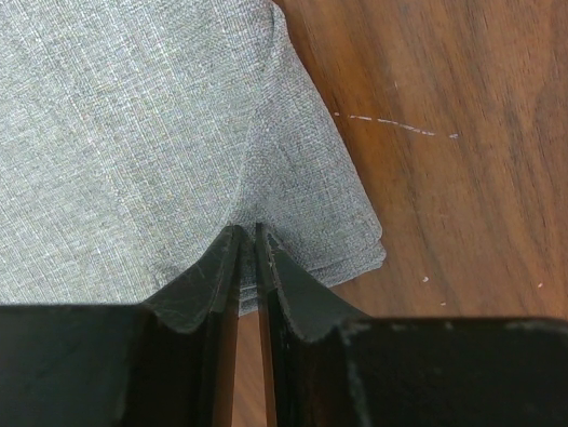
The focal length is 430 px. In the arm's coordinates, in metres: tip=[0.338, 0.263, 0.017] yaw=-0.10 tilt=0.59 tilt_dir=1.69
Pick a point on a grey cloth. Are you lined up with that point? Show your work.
Grey cloth: at (109, 102)
Spot straight below the gripper: (247, 235)
Offset right in the image ≈ -0.048 m
Offset up in the image ≈ 0.044 m
Image right, in the arm's axes = (cos(yaw), sin(yaw)) = (cos(-0.10), sin(-0.10)) = (0.995, -0.100)
Image up, in the arm's axes = (-sin(yaw), cos(yaw)) = (0.100, 0.995)
Move = offset right * image right + offset up * image up = -0.048 * (0.995, -0.100) + 0.044 * (0.100, 0.995) = (-0.043, 0.049) m
Goal = tip + move = (0.338, 0.263) + (-0.043, 0.049) = (0.295, 0.312) m
Distance to move = sqrt((-0.043)^2 + 0.049^2) = 0.065 m
Lined up (within 0.02 m)? 0.065 >= 0.02, so no
